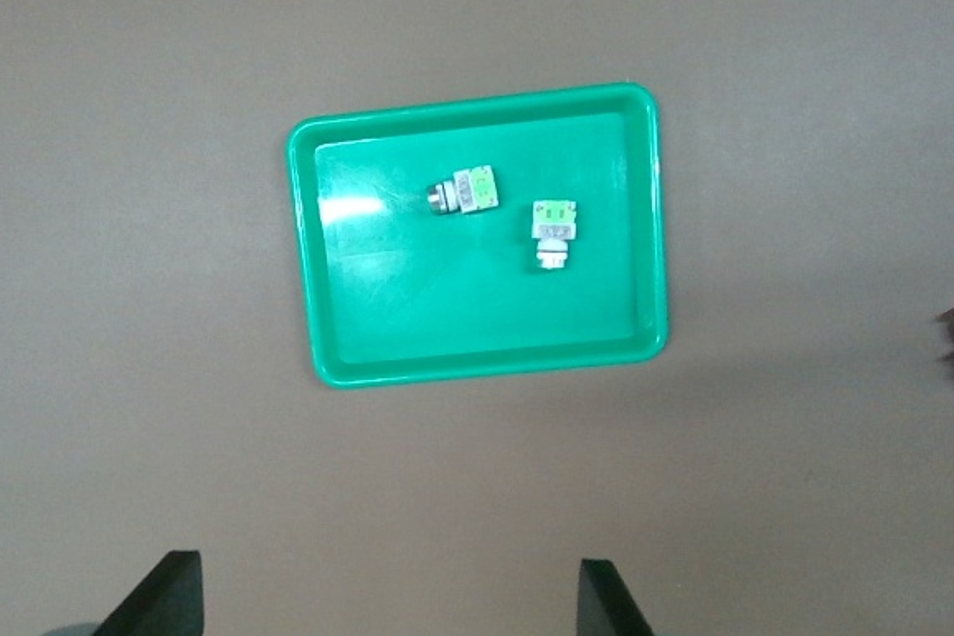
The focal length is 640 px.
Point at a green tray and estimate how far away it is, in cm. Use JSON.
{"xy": [395, 316], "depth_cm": 62.8}
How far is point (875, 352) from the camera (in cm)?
62.0
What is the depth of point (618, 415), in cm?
63.7
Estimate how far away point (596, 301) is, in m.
0.619
